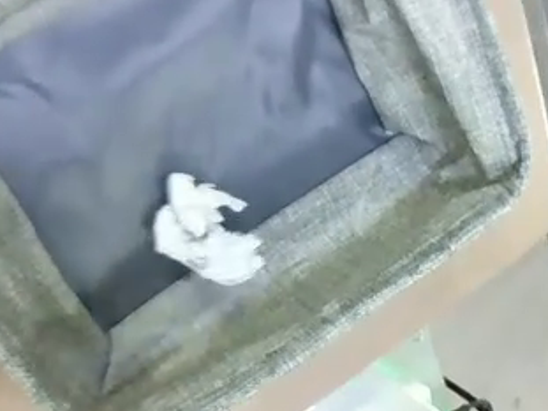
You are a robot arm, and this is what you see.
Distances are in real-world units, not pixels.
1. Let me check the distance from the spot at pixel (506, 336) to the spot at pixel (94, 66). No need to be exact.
Approx. 1.67 m.
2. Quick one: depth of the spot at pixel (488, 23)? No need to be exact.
Approx. 0.31 m.
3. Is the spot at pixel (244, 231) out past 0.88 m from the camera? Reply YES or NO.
NO.
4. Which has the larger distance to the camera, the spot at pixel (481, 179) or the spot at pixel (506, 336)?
The spot at pixel (506, 336).
